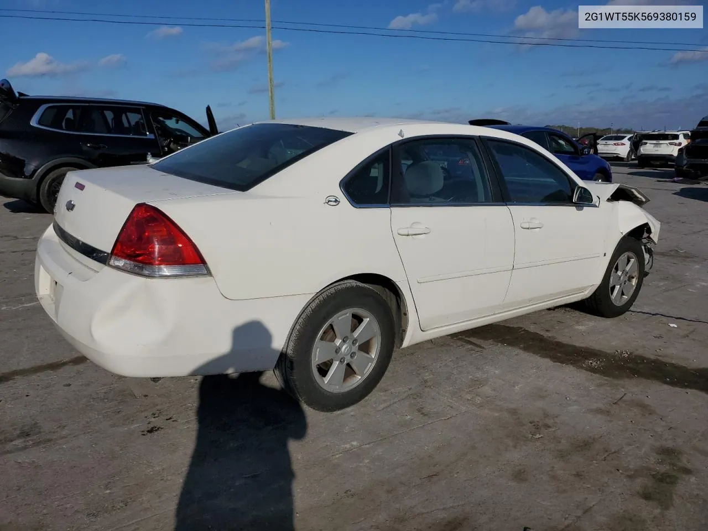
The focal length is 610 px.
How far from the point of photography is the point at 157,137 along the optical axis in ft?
32.3

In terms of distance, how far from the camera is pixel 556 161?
4.55 meters

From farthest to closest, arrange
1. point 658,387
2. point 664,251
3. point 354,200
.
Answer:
point 664,251 → point 658,387 → point 354,200

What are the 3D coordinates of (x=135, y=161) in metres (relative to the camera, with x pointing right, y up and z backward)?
(-3.45, 1.64, -9.59)

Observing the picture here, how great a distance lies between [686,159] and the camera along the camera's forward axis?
55.3ft

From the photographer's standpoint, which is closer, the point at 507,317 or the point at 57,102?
the point at 507,317

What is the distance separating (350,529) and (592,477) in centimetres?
123

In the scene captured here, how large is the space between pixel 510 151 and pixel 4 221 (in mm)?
7962

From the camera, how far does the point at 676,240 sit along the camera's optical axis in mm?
9094

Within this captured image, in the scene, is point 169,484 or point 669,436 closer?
point 169,484

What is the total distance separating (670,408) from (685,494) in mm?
967

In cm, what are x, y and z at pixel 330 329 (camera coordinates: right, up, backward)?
(-13, -34, -325)

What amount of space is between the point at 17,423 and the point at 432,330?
2.36 meters

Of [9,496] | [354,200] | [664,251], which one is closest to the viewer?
[9,496]

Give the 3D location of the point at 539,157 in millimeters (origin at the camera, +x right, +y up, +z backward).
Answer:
(1365, 794, -4484)

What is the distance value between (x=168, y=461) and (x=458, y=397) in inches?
67.4

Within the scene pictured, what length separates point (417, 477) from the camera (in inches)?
112

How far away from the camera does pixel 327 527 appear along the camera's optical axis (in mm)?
2494

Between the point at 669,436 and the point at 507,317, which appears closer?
the point at 669,436

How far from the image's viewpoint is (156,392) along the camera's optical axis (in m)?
3.59

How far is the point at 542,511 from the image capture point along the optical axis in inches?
104

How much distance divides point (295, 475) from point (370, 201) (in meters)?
1.48

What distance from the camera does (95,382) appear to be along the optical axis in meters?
3.70
